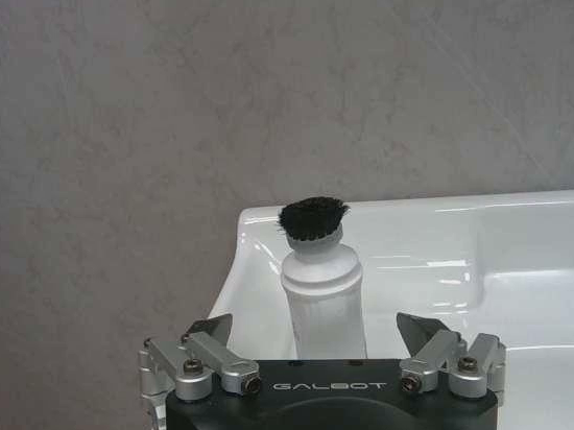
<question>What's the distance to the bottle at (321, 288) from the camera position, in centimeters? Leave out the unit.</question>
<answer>17.7</answer>
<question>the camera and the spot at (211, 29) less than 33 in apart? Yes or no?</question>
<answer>yes</answer>
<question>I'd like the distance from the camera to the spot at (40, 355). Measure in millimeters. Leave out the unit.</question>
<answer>543</answer>
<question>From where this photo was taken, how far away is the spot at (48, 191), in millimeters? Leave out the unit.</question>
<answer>432</answer>
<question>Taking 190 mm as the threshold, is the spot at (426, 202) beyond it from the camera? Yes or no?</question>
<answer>yes</answer>
